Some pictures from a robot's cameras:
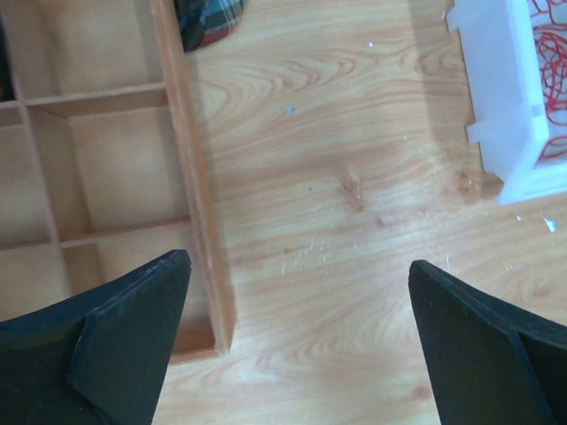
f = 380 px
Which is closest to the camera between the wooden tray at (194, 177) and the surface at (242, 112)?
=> the wooden tray at (194, 177)
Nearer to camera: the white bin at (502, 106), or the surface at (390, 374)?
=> the white bin at (502, 106)
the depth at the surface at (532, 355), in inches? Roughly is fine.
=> 3 inches
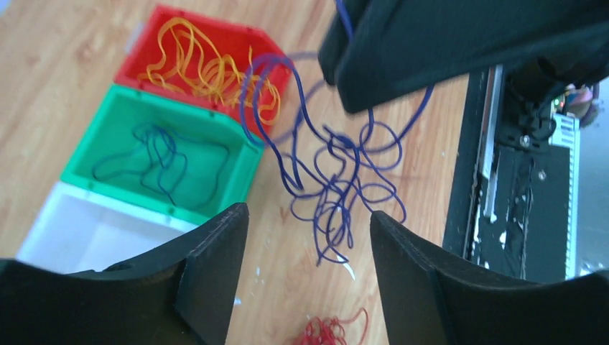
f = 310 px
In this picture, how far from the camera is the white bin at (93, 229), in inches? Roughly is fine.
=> 15 inches
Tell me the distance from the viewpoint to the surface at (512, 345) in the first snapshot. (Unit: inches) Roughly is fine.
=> 3 inches
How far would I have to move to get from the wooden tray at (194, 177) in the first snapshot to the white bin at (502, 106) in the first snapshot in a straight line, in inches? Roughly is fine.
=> 8 inches
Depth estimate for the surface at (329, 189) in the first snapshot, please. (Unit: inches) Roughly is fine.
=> 12 inches
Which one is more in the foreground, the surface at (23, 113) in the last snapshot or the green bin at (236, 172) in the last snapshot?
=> the green bin at (236, 172) in the last snapshot
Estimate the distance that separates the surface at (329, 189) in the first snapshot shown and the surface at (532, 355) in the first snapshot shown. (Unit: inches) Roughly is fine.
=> 9 inches
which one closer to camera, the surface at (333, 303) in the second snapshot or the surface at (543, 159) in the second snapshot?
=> the surface at (333, 303) in the second snapshot
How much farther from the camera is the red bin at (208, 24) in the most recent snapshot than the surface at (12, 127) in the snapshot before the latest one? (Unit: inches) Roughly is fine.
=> 4 inches
